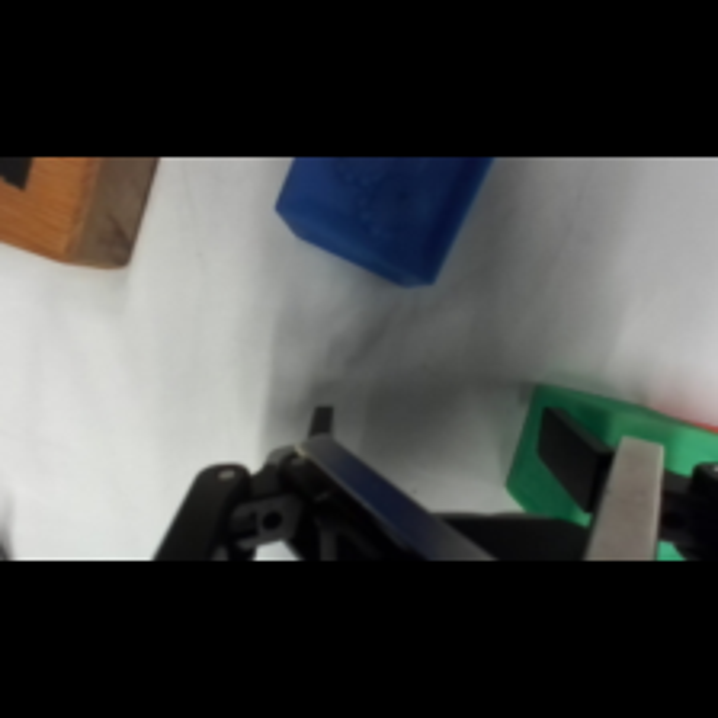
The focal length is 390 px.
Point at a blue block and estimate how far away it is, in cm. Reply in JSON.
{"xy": [399, 219], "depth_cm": 11.8}
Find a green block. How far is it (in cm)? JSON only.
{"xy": [533, 485], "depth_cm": 15.6}
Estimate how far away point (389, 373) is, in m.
0.18
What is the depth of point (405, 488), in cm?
18.4
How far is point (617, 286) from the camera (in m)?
0.17
